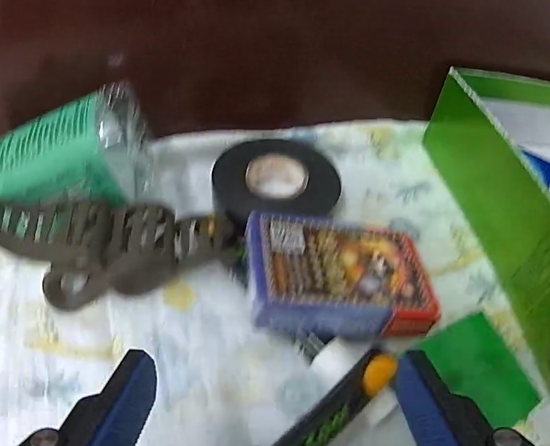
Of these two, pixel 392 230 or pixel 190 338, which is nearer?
pixel 190 338

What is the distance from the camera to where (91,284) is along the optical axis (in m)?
0.184

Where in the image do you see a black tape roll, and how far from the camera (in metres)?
[276,181], 0.231 metres

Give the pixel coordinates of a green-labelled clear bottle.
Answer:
[58, 161]

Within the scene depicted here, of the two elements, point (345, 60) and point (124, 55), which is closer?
point (124, 55)

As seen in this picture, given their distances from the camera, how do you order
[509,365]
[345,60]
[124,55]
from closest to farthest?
[509,365]
[124,55]
[345,60]

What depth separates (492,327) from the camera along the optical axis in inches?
7.04

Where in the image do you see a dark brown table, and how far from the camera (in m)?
(212,13), 0.195 m

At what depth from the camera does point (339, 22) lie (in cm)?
21.4

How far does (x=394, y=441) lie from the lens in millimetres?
159

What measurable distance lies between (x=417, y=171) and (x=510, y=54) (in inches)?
4.71

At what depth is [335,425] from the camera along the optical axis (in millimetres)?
142

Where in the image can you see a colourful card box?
(340, 281)

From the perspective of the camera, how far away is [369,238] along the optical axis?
0.206 meters

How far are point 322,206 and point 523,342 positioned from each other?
14.0cm

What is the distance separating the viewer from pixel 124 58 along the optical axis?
19.9 centimetres

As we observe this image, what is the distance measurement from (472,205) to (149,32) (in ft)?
0.709

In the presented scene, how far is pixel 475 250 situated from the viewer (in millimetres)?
235

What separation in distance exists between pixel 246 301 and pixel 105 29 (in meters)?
0.159

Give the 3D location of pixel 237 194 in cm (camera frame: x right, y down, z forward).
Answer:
(-2.0, -1.5, 22.2)

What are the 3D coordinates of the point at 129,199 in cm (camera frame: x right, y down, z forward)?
(-7.1, -1.2, 19.2)
